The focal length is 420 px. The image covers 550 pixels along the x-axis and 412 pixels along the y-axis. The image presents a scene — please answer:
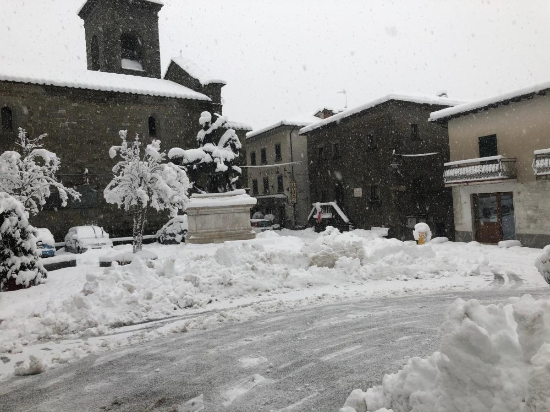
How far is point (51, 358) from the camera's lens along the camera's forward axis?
199 inches

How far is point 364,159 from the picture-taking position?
88.4ft

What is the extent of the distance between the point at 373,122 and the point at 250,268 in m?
18.8

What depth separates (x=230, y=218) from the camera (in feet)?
56.4

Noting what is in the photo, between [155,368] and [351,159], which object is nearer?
[155,368]

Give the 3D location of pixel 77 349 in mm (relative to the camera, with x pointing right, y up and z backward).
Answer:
(-2529, -1843, -5355)

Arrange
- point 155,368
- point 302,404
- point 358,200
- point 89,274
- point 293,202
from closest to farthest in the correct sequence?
point 302,404, point 155,368, point 89,274, point 358,200, point 293,202

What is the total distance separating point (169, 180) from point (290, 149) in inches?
813

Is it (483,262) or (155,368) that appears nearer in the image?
(155,368)

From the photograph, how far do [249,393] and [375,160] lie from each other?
77.1 ft

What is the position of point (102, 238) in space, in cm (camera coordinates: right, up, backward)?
(-795, -151, -1934)

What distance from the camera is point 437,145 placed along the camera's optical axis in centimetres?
2625

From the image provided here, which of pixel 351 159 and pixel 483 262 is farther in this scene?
pixel 351 159

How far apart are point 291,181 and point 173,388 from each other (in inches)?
1167

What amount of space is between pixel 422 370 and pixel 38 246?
1545 cm

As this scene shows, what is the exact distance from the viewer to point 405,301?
7.62 meters

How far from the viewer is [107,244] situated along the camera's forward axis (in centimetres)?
1906

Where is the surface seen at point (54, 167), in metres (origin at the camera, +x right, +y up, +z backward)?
(-9.32, 1.62, -17.72)

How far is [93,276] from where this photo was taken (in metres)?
7.96

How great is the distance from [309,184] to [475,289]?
982 inches

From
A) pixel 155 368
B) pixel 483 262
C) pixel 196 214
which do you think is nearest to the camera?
pixel 155 368

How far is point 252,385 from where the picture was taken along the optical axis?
4.01 m

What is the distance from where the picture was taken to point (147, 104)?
25.8 metres
